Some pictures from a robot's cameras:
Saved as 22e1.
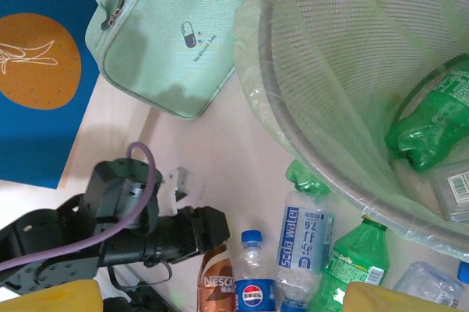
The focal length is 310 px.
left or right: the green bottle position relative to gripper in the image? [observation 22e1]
Right
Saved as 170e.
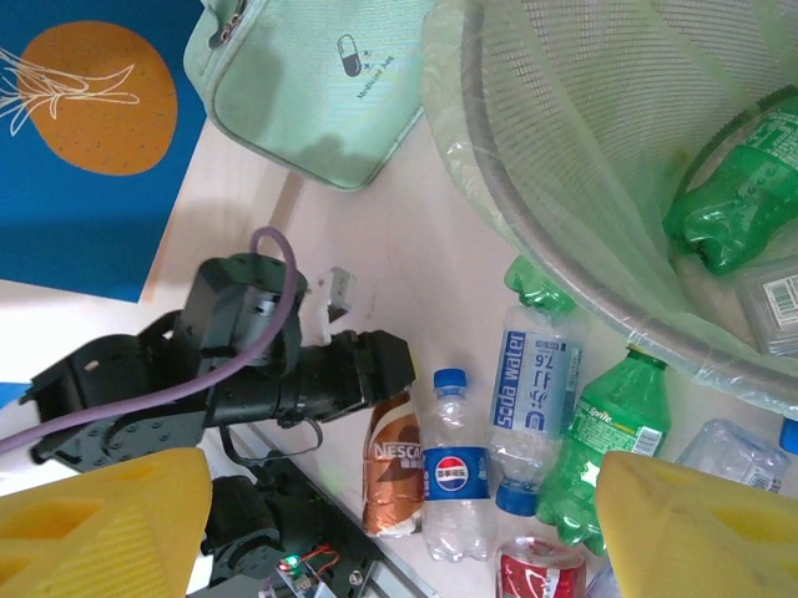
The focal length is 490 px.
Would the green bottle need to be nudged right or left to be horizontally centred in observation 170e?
Left
